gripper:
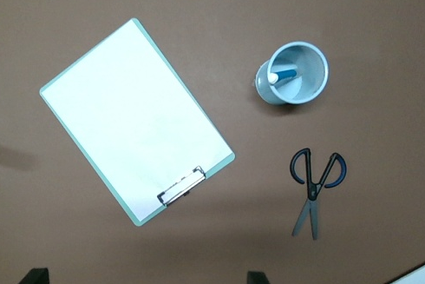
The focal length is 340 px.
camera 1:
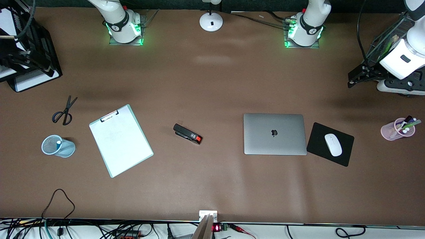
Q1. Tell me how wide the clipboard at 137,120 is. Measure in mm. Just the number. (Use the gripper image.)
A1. 307

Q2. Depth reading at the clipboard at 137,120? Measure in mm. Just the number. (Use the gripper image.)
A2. 604

